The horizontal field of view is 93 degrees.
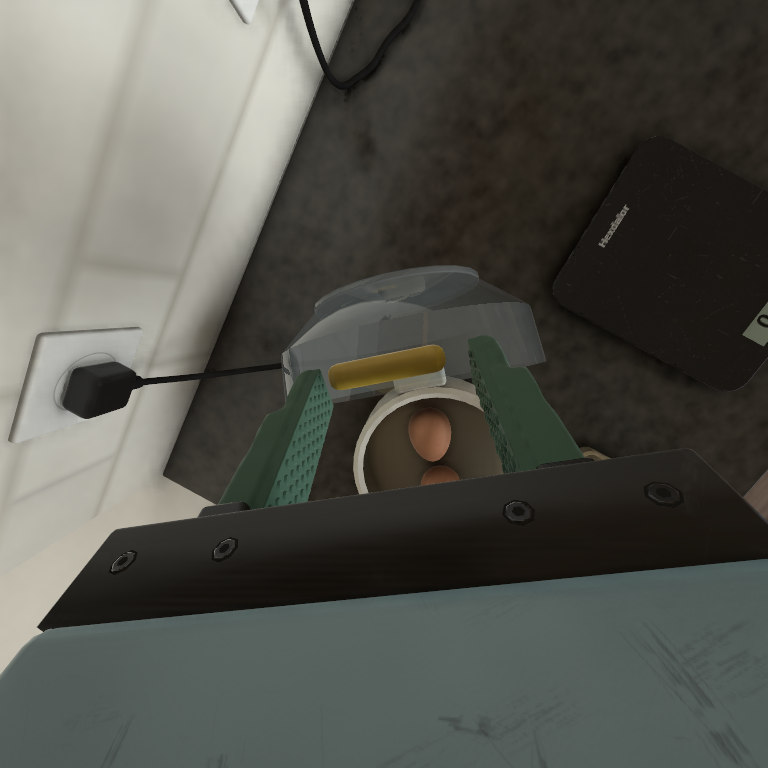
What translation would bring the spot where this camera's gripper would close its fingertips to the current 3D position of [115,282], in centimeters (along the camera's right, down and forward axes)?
(-19.9, -6.9, 10.8)

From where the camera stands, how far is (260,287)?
1.372 ft

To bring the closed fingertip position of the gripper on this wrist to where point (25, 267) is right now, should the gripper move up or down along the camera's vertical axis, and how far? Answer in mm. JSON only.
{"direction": "up", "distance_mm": 60}

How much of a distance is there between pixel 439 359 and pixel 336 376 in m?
0.037

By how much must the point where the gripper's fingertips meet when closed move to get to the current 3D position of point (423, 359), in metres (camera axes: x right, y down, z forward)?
(0.009, -0.004, -0.026)

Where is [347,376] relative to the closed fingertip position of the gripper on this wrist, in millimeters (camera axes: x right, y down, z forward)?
(-18, 1, -22)

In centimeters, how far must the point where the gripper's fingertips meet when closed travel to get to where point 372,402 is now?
28.0

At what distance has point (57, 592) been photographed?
1.315ft

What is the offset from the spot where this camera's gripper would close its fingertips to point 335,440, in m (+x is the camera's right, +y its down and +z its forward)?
(-0.065, 0.074, 0.294)

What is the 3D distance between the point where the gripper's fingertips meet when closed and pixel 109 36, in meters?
0.225

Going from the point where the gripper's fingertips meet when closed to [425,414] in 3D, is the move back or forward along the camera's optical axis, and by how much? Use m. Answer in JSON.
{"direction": "forward", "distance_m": 0.201}

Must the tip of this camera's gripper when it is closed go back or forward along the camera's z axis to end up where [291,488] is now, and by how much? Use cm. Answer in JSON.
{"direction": "back", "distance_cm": 4.8}

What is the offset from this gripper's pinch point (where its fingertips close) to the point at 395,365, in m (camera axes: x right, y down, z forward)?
(-0.001, -0.002, -0.025)

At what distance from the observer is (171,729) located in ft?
0.138

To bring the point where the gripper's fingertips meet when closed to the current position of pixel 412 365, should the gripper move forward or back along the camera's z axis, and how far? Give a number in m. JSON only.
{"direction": "back", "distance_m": 0.025}

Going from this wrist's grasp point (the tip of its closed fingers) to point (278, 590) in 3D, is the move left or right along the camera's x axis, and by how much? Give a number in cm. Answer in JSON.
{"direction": "left", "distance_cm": 2.1}

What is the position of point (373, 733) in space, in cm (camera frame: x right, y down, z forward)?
(-0.1, 3.6, 3.7)

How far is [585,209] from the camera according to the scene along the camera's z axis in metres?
0.365
